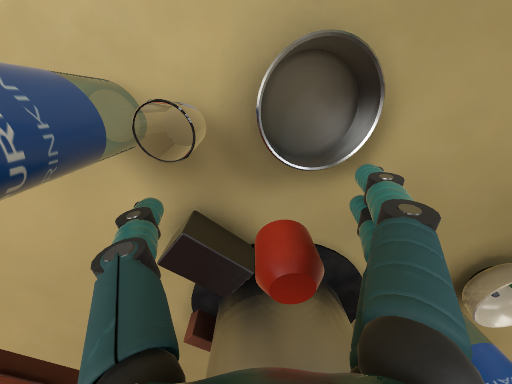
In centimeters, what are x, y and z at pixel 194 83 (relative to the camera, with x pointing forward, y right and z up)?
(17.2, -5.8, 10.2)

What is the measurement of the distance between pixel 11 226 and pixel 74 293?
138mm

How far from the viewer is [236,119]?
0.187m

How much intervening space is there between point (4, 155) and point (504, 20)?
0.355 metres

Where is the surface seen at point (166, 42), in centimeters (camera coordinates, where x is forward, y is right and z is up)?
(15.8, -7.8, 13.0)

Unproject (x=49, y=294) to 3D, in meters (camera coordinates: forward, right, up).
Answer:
(0.301, -0.341, -0.169)

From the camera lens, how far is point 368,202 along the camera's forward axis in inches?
3.57

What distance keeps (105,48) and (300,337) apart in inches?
13.02

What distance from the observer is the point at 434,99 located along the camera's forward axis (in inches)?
7.15

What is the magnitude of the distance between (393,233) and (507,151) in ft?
0.948

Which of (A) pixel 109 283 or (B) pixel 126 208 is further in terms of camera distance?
(B) pixel 126 208

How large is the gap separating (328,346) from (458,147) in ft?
0.848

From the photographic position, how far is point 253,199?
228 millimetres

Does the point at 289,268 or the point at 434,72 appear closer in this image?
the point at 289,268

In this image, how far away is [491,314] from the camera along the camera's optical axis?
0.300 meters

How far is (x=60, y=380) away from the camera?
1.724ft

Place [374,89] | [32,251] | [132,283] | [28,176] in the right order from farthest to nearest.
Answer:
[32,251] → [374,89] → [28,176] → [132,283]

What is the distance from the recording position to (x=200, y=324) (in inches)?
11.77

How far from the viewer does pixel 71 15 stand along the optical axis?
149 millimetres

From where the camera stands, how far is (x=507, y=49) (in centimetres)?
16.4

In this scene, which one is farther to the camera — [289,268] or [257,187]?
[257,187]

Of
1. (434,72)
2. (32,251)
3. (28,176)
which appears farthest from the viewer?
(32,251)

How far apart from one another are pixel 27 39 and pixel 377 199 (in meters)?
0.293
